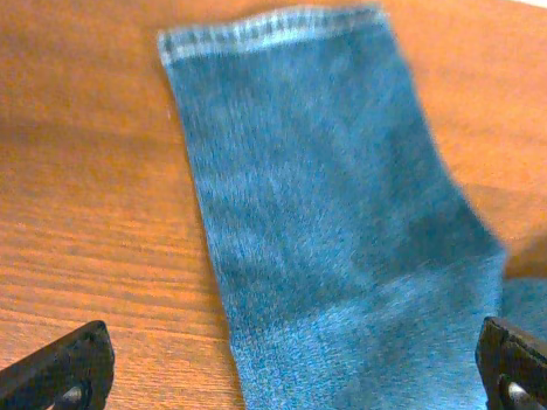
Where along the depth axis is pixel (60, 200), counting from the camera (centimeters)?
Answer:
20.3 cm or so.
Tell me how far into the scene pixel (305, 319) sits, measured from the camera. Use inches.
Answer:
That's 7.5 in.
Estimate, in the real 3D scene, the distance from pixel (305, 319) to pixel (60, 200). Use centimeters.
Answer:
They're about 14.0 cm apart.
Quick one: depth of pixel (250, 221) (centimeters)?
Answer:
The depth is 20.7 cm.
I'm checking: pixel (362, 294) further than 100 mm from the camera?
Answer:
Yes.
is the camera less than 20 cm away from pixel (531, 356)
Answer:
Yes.
